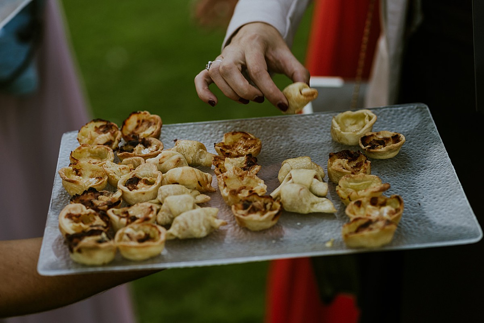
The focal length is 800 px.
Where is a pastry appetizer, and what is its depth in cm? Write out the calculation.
Position in the image: (195, 223)
Edges: (166, 232), (222, 220)
Size in the image = √((222 − 166)² + (232 − 220)²) = 57 px
Actual size ≈ 5.3 cm
Distance = focal length × actual size ÷ size in the image = 800 × 5.3 ÷ 57 = 74.4 cm
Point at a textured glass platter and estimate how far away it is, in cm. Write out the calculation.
Position in the image: (298, 233)
Edges: (48, 226), (454, 175)
Size in the image = √((454 − 48)² + (226 − 175)²) = 409 px
Actual size ≈ 39.7 cm
Distance = focal length × actual size ÷ size in the image = 800 × 39.7 ÷ 409 = 77.7 cm
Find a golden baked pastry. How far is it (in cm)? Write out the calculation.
Position in the image: (377, 208)
Edges: (345, 209), (403, 207)
Size in the image = √((403 − 345)² + (209 − 207)²) = 58 px
Actual size ≈ 5.5 cm
Distance = focal length × actual size ÷ size in the image = 800 × 5.5 ÷ 58 = 75.9 cm
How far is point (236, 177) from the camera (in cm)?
81.0
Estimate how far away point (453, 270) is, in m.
0.935
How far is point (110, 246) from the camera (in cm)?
71.8
